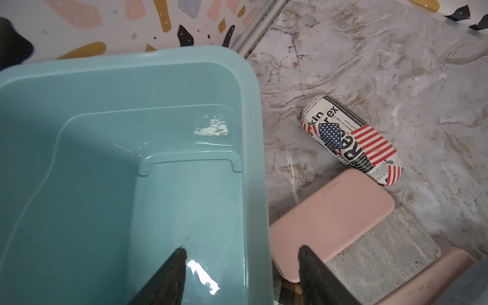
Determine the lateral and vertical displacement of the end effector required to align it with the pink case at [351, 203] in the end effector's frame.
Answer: 0.138 m right / 0.055 m down.
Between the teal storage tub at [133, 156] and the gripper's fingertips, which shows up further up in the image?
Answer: The teal storage tub at [133, 156].
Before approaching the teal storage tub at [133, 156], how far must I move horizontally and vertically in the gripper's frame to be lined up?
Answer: 0.178 m left / 0.036 m down.
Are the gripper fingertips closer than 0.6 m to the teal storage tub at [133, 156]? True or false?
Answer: True.
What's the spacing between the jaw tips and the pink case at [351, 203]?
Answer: About 0.181 m.
